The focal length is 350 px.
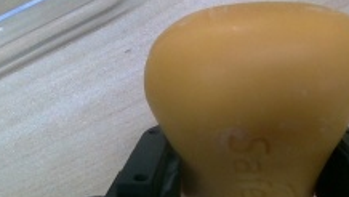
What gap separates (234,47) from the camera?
68mm

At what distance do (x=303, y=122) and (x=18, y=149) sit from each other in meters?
0.114

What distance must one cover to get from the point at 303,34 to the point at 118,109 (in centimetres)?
9.1

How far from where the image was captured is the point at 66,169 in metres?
0.142

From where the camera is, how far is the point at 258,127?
0.072 metres

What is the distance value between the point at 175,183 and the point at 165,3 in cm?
8.5

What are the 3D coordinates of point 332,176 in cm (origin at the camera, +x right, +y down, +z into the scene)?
(4.1, 2.0, 8.5)

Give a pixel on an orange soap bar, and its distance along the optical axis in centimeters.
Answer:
(257, 119), 7.1 centimeters

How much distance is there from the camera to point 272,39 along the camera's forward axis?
0.067 metres

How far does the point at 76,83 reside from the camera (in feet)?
0.471

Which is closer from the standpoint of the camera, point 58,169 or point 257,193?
point 257,193

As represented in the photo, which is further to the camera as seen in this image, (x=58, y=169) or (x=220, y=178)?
(x=58, y=169)

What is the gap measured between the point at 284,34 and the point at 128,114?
0.088m

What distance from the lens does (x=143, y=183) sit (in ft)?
0.234

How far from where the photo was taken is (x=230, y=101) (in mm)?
70

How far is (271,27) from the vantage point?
6.8 centimetres

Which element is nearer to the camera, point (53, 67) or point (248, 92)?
point (248, 92)

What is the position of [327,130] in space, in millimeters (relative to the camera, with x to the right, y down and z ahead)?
(34, 7, 73)
